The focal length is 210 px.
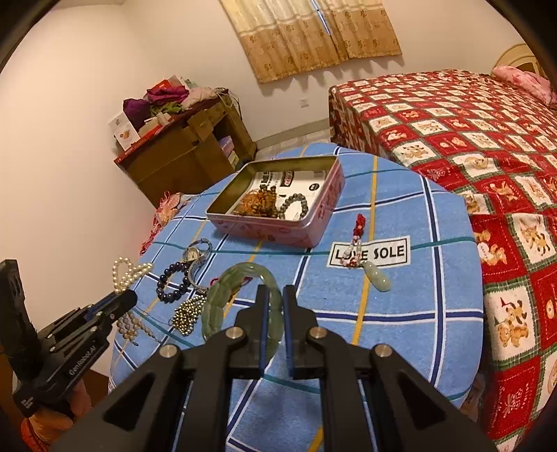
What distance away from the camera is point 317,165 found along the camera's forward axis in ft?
1.138

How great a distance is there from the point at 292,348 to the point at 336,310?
5.63 inches

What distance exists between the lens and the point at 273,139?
2203 millimetres

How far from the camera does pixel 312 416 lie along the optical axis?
12.8 centimetres

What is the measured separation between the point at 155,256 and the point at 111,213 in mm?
1045

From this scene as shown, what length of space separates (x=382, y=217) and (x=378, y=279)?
0.288ft

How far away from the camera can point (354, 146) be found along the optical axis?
904 millimetres

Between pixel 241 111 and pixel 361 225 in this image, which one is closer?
pixel 361 225

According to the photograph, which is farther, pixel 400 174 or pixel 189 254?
pixel 189 254

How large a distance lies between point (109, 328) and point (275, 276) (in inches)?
7.78

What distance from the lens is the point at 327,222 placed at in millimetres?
286

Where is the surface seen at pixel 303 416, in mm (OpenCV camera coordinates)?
(26, 150, 131)

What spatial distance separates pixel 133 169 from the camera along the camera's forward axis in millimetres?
1206

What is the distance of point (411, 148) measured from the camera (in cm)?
34.1

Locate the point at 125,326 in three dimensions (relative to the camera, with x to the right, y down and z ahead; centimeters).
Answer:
(-14.4, 8.8, 16.1)

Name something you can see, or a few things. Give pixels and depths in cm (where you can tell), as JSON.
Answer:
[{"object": "open pink tin", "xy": [279, 205], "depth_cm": 36.2}, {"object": "green jade bangle", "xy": [223, 296]}]

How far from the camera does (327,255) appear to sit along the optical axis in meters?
0.252

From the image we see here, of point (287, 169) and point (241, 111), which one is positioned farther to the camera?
point (241, 111)
